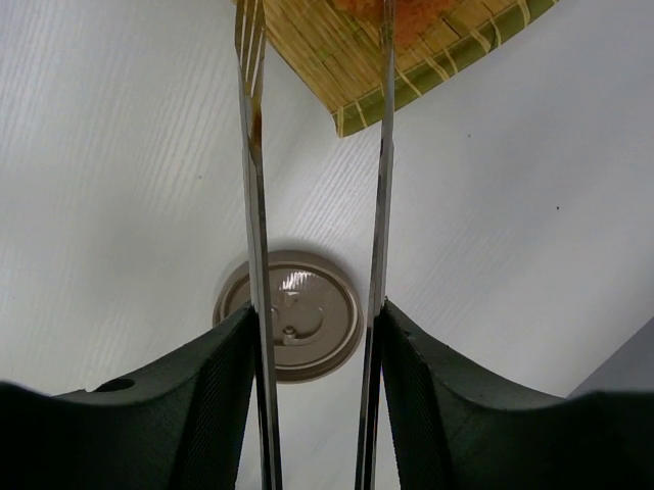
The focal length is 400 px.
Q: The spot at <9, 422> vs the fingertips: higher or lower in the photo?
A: The spot at <9, 422> is lower in the photo.
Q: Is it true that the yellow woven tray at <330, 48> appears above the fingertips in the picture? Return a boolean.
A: True.
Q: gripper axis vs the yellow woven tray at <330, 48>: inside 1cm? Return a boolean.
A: false
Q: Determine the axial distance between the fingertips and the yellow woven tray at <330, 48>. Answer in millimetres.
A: The yellow woven tray at <330, 48>: 146mm.
